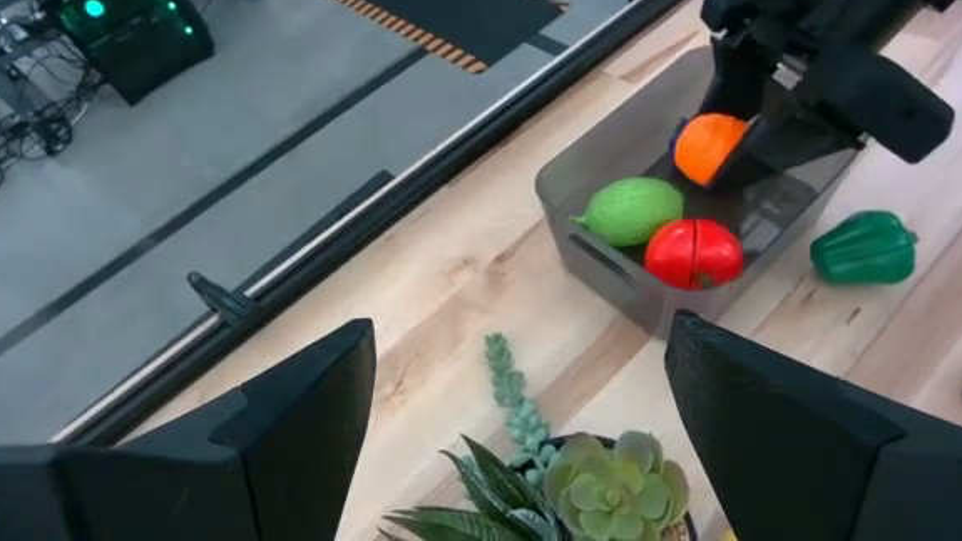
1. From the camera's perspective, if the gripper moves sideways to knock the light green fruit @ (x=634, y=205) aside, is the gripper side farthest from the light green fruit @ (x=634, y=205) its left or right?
left
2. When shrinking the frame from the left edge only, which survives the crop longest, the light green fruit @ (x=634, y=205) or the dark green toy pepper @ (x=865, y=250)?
the dark green toy pepper
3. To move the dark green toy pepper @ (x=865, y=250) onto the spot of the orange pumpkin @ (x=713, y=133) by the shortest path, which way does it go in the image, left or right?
left
